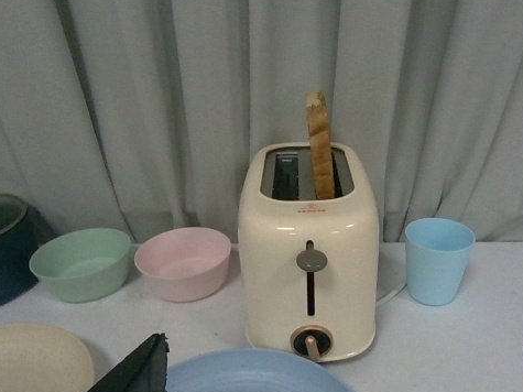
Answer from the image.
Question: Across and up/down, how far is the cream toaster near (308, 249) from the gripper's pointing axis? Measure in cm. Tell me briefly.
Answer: It's 0.4 centimeters to the right and 11.5 centimeters down.

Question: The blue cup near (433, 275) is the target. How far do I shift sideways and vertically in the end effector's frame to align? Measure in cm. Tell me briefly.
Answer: You'd move 14.5 centimeters to the right and 20.9 centimeters down.

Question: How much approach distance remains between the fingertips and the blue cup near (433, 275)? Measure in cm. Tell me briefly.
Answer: 32.3 centimeters in the pointing direction.

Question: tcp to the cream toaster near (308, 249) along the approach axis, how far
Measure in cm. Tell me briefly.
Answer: About 22.5 centimeters, forward only.

